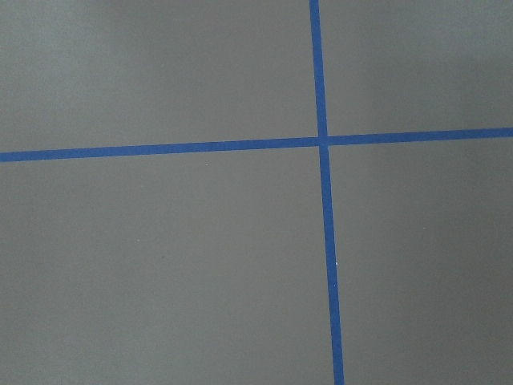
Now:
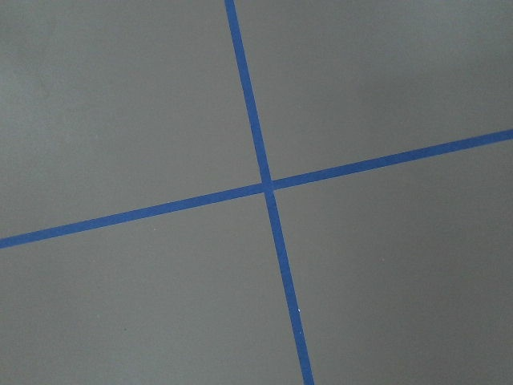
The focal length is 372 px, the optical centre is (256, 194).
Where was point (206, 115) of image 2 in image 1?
[274, 63]
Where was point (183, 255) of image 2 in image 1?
[232, 194]
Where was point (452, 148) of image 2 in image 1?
[502, 133]
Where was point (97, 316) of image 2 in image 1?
[138, 240]
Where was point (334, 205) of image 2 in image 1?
[384, 169]
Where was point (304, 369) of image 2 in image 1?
[332, 320]
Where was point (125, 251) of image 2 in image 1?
[175, 181]
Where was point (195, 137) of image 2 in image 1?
[260, 83]
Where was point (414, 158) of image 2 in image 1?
[465, 136]
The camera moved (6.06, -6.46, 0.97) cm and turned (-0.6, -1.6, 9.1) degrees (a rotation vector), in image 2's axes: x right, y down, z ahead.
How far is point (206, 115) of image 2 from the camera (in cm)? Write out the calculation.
Match in image 1: (274, 63)
Lens distortion: small
Corrected for the turn = (274, 63) rotated by (0.6, 1.6, -9.1) degrees = (263, 56)
Shift in y = 56 - 115 = -59 px
Pixels from centre = 56 - 194 = -138 px
Depth = (focal length · move down - pixels from centre · move ahead) / shift = (372 · (-6.46) - (-138) · 0.97) / (-59) = (-2403.12 - (-133.86)) / (-59) = -2269.26 / (-59) = 38.5 cm
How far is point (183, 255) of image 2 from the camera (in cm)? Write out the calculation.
Match in image 1: (232, 194)
Lens distortion: small
Corrected for the turn = (232, 194) rotated by (0.6, 1.6, -9.1) degrees = (242, 193)
Shift in y = 193 - 255 = -62 px
Pixels from centre = 193 - 194 = -1 px
Depth = (focal length · move down - pixels from centre · move ahead) / shift = (372 · (-6.46) - (-1) · 0.97) / (-62) = (-2403.12 - (-0.97)) / (-62) = -2402.15 / (-62) = 38.7 cm
